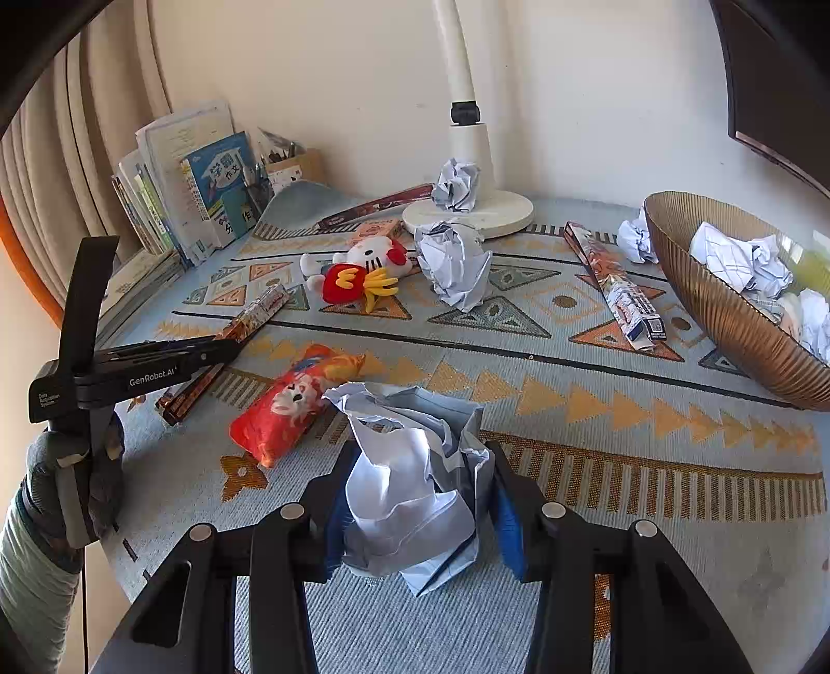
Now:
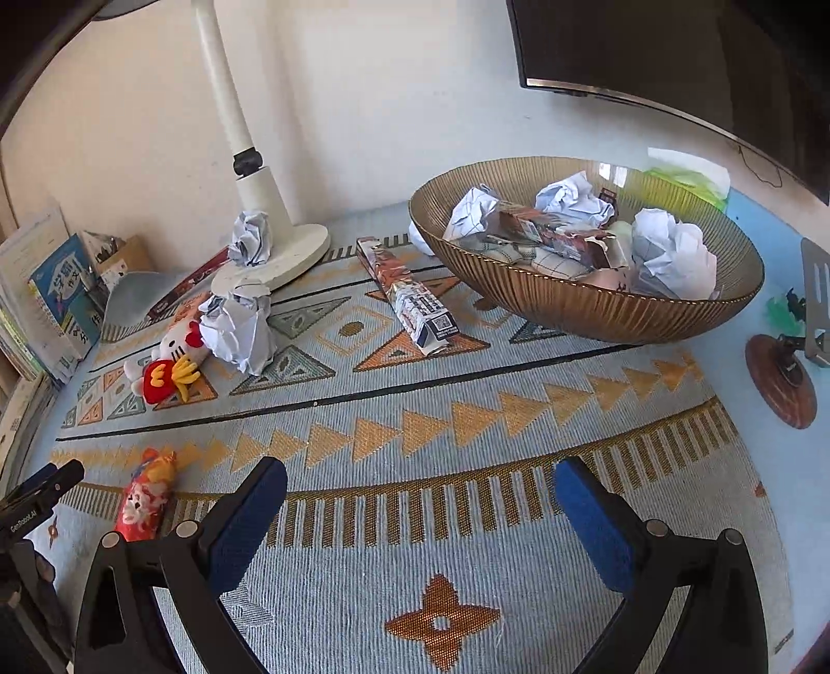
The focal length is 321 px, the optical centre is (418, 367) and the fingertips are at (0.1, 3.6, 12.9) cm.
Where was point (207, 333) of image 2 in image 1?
[432, 252]
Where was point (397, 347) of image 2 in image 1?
[609, 333]
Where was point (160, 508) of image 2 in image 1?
[322, 408]
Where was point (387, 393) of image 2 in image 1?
[600, 371]
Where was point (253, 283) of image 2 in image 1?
[467, 225]
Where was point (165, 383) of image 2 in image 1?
[354, 287]
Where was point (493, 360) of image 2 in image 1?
[686, 374]
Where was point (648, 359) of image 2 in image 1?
[788, 420]
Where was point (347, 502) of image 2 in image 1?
[556, 457]
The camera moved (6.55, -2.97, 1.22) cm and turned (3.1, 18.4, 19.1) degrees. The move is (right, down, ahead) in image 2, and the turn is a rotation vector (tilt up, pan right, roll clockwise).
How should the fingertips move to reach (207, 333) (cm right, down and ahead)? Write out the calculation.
In image 1: (432, 252)
Lens distortion: too large to triangulate
Depth by eye ≈ 18.5 cm
Right of the camera ≈ -14.5 cm
Down from the camera ≈ -2.4 cm
Offset = (right, down, depth) - fingertips = (-14.5, -2.4, 18.5) - (0.1, 3.6, 12.9) = (-14.6, -6.0, 5.6) cm
Between the fingers? no
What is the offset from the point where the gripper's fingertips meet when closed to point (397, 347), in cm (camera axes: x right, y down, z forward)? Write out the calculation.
In image 1: (609, 333)
Lens distortion: too large to triangulate
Depth by eye ≈ 21.1 cm
Right of the camera = (x - centre x) × depth / focal length = (397 - 418) × 21.1 / 321 = -1.4 cm
Down from the camera = (y - centre y) × depth / focal length = (347 - 367) × 21.1 / 321 = -1.3 cm
Offset = (right, down, depth) - fingertips = (-1.4, -1.3, 21.1) - (0.1, 3.6, 12.9) = (-1.5, -4.9, 8.2) cm
Between the fingers? no
